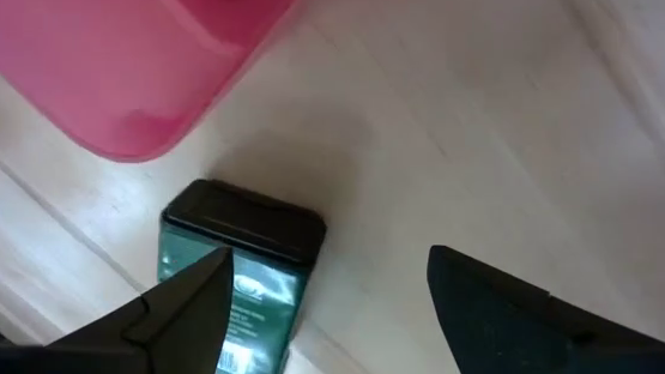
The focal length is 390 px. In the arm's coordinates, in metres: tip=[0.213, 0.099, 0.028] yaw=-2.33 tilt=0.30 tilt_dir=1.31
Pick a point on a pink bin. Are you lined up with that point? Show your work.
Pink bin: at (161, 35)
Going straight down, the gripper lands at: (353, 193)
Error right in the image ≈ -0.063 m
Error up in the image ≈ 0.056 m
Image right, in the arm's axes = (cos(yaw), sin(yaw)) = (cos(-2.33), sin(-2.33)) = (-0.688, -0.725)
Image up, in the arm's axes = (-sin(yaw), cos(yaw)) = (0.725, -0.688)
Move = error right × image right + error up × image up = -0.063 × (-0.688, -0.725) + 0.056 × (0.725, -0.688) = (0.084, 0.007) m
New position = tip + move = (0.213, 0.099) + (0.084, 0.007) = (0.297, 0.106) m
Length of the move = √(0.084² + 0.007²) = 0.084 m
Lined up (within 0.02 m)? 0.084 ≥ 0.02, so no
